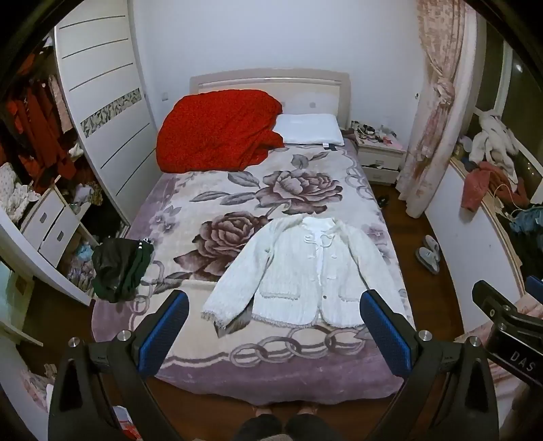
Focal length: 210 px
Input: between the spot at pixel [340, 339] and the spot at pixel [232, 116] which is further from camera
Output: spot at pixel [232, 116]
Input: Who's closer to the camera, the spot at pixel [284, 392] or the spot at pixel [441, 242]?
Output: spot at pixel [284, 392]
Input: distance camera the spot at pixel [153, 130]
Give it in meters. Number only.
Output: 1.7
Input: If I drew a straight line from the spot at pixel [441, 242] to the spot at pixel [153, 130], how long would it be? Give it in meters. Number only.
Output: 2.9
